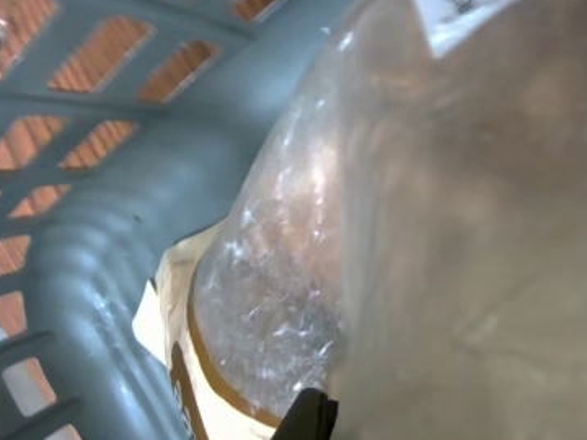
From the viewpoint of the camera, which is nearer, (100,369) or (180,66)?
(180,66)

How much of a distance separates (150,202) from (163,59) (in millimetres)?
65

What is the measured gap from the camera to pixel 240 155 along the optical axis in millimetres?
166

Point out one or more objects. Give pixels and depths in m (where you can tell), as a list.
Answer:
- clear bubble-film packet [555,230]
- basket [13,263]: 0.193 m

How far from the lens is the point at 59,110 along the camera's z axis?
0.13 m

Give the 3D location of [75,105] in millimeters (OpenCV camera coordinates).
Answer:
(-52, -28, 134)

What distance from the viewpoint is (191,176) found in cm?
17.5

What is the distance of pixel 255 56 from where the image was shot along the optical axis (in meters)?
0.14

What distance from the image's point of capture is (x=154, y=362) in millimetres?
205

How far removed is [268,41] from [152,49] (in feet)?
0.10

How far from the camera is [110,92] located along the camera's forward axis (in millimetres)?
136

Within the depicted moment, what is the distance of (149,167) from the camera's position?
6.89 inches

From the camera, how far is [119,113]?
147mm

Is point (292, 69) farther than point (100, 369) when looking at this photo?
No

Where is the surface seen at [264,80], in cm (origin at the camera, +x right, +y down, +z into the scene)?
(-0.8, -3.9, 15.1)

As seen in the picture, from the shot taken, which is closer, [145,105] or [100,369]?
[145,105]

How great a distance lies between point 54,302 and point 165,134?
0.294 ft

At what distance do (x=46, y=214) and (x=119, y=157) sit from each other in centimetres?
3.7
